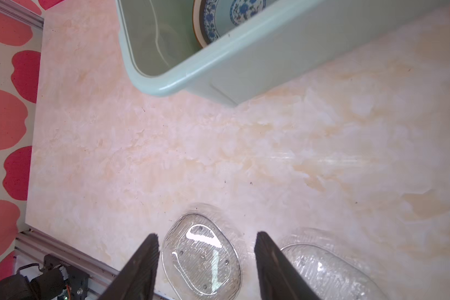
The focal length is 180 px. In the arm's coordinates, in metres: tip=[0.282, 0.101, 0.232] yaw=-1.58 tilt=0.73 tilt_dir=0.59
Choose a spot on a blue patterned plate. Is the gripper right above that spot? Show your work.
Blue patterned plate: pixel (240, 6)
Going straight down, the gripper lands at: (266, 186)
Offset right in the image ≈ -0.021 m
Offset up in the image ≈ 0.257 m
Image right, in the arm's axes = (cos(yaw), sin(yaw)) = (cos(-1.58), sin(-1.58)) = (-0.009, -1.000)
Image up, in the arm's axes = (-sin(yaw), cos(yaw)) = (1.000, -0.009)
Move = offset right × image right + offset up × image up = -0.021 × (-0.009, -1.000) + 0.257 × (1.000, -0.009) = (0.257, 0.019) m
Target = tip + move = (0.282, 0.101) + (0.257, 0.019) = (0.539, 0.120) m
Distance to move = √(0.257² + 0.019²) = 0.258 m
Lined up (within 0.02 m)? 0.258 ≥ 0.02, so no
